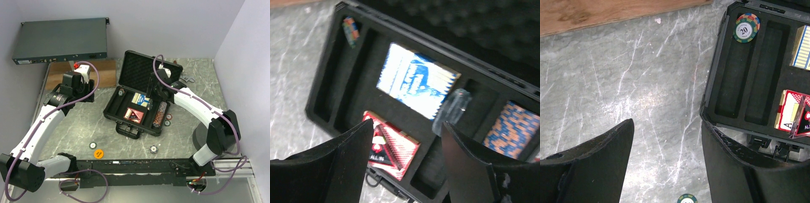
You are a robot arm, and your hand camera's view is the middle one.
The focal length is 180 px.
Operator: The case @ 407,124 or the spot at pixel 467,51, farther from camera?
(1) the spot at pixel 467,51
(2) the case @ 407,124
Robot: (2)
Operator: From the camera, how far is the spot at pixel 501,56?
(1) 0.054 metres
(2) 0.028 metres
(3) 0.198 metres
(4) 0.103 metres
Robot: (3)
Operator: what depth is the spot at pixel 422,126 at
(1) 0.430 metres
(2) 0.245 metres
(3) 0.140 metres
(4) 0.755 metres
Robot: (2)
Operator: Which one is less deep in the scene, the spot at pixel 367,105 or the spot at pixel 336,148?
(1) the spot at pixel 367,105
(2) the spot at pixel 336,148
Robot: (2)
